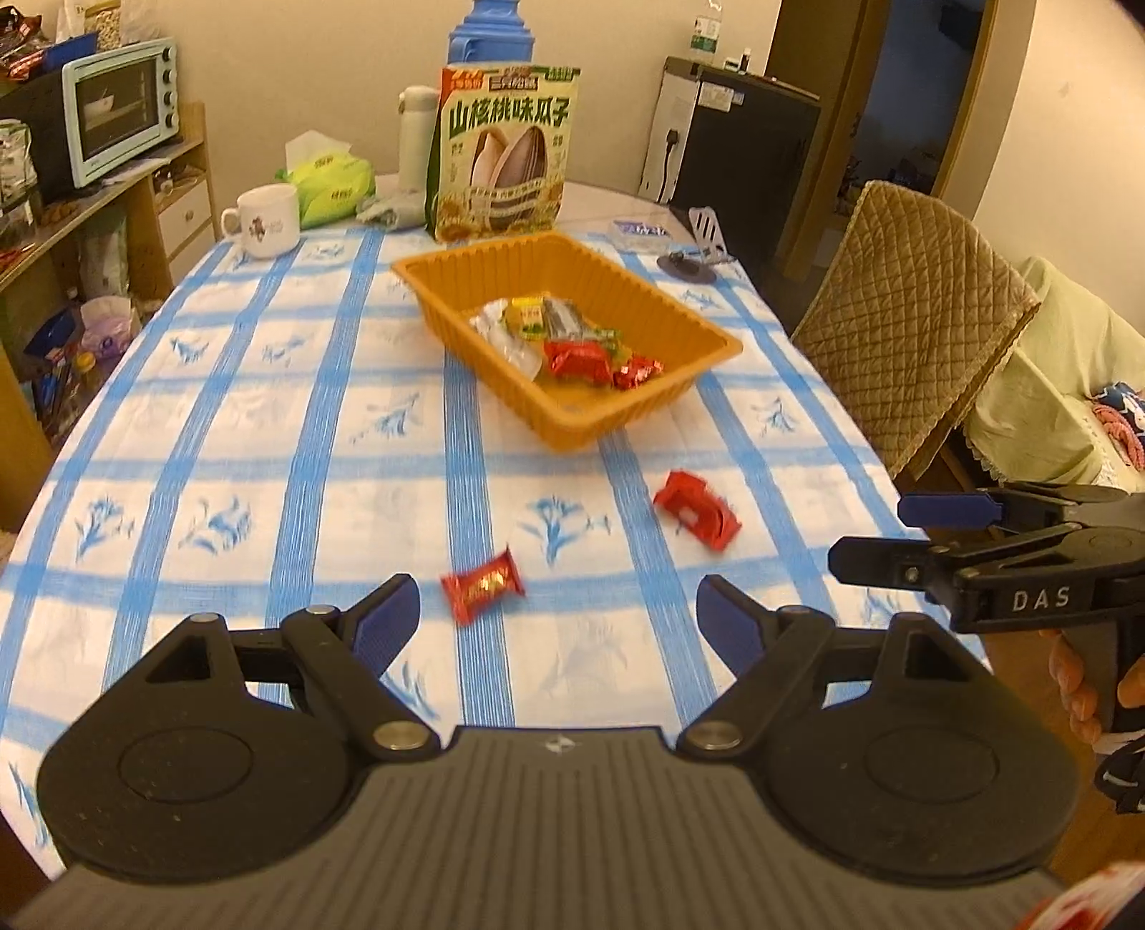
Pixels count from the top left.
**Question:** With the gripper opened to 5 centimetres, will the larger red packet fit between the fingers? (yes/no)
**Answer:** yes

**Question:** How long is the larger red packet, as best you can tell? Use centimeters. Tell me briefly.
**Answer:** Looks like 6.6 centimetres.

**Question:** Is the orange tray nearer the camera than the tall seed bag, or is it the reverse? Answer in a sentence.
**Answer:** The orange tray is nearer the lens.

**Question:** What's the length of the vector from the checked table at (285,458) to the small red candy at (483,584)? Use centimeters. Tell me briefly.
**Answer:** Approximately 19.1 centimetres.

